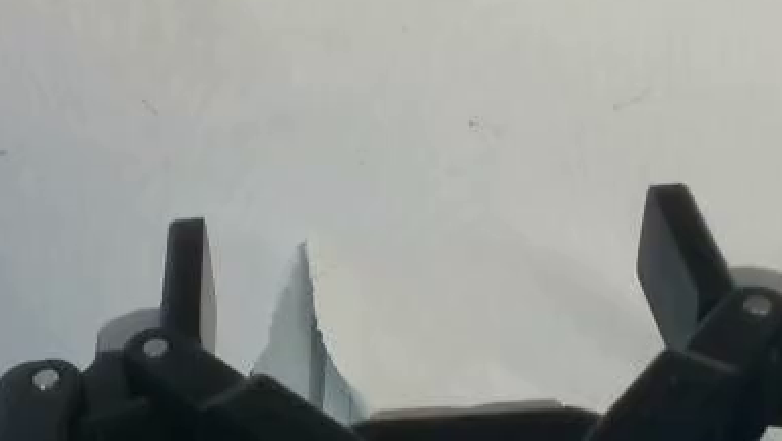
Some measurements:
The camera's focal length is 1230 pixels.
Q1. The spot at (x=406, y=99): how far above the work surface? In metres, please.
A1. 0.000 m

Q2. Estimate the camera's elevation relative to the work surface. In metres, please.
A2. 0.527 m

